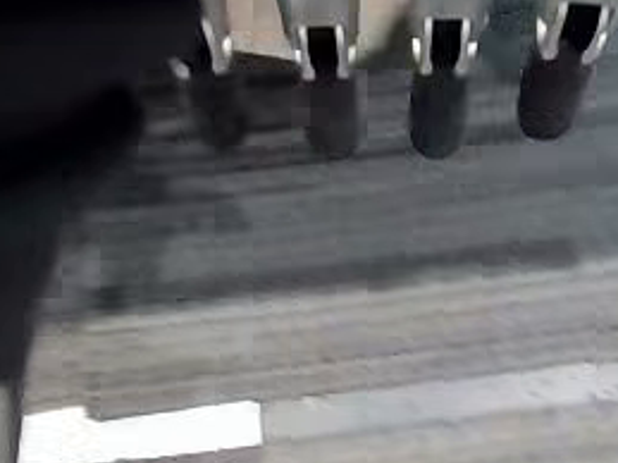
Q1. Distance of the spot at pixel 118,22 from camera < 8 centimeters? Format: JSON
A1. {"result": true}

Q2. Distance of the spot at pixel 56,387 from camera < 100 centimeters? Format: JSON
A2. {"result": true}

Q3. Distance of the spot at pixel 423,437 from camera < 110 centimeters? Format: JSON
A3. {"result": true}

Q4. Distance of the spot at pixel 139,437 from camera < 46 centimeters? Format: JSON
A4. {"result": false}

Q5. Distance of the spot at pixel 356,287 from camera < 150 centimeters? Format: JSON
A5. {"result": true}

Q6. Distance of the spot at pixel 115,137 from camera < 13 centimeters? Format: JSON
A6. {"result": true}

